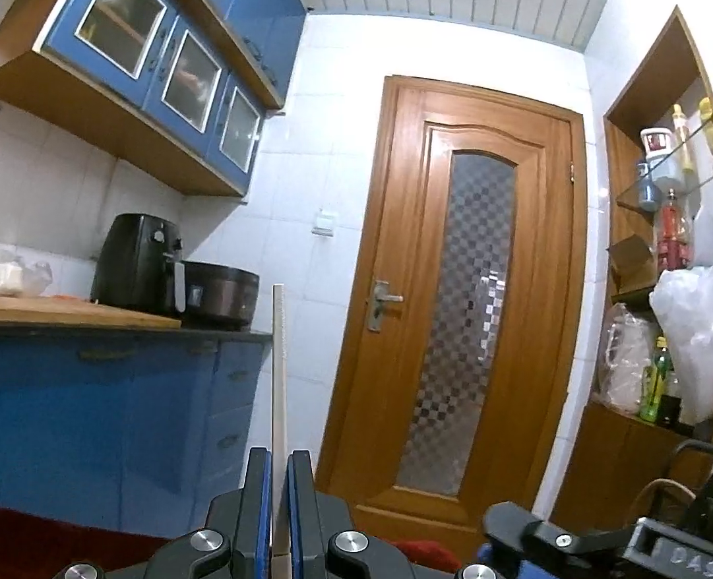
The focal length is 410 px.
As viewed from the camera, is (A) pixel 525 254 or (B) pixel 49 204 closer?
(B) pixel 49 204

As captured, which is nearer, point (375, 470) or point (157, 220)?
point (157, 220)

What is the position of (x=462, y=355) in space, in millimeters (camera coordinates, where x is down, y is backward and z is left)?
(223, -1417, -385)

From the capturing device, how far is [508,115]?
1.50m

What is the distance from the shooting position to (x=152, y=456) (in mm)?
827

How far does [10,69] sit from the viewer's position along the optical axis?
22.01 inches

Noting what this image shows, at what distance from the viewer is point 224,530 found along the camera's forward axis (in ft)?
0.24

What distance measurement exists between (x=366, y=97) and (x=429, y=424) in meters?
1.31

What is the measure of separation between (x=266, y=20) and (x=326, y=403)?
148.7 cm

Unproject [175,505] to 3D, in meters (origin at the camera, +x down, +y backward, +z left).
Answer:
(0.611, -0.959, 0.504)

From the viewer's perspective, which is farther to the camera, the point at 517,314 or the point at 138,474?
the point at 517,314

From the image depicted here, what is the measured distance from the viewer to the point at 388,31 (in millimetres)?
1626

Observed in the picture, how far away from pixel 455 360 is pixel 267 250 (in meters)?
0.82

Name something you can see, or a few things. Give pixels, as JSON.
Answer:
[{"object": "pale chopstick", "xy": [279, 405]}]

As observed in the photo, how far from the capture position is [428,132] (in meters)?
1.53

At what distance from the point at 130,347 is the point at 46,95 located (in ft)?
2.27

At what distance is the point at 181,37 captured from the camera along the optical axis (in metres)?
0.97

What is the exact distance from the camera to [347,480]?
1.39 meters
